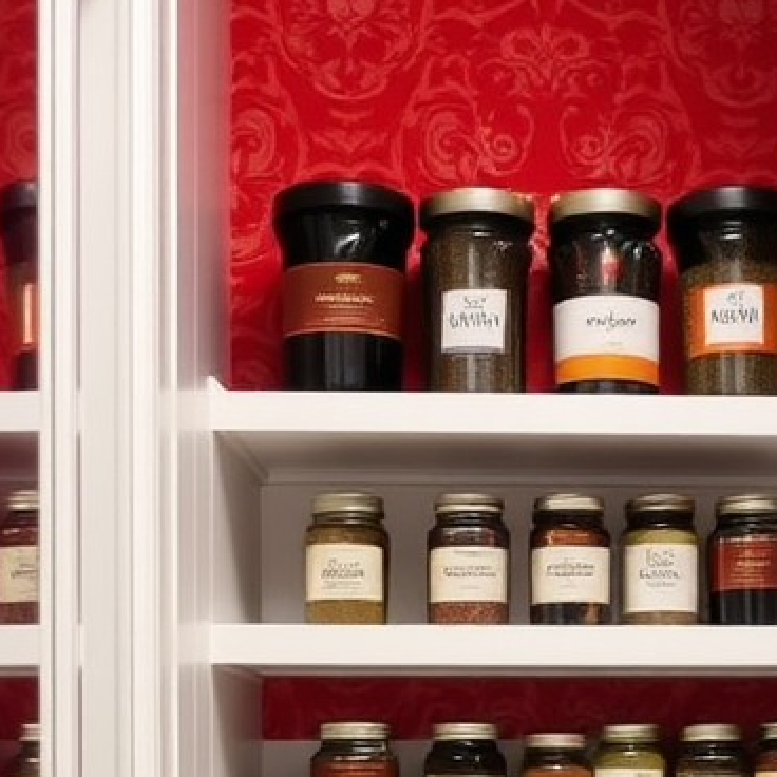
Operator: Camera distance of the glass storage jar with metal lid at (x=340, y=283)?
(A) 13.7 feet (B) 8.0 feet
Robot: (B) 8.0 feet
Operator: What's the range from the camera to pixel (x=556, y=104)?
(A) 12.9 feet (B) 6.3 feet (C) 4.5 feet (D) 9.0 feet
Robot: (D) 9.0 feet
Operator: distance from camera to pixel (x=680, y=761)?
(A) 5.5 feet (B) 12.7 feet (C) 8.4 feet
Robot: (C) 8.4 feet
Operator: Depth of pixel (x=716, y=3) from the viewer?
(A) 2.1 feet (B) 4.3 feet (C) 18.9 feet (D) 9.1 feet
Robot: (D) 9.1 feet
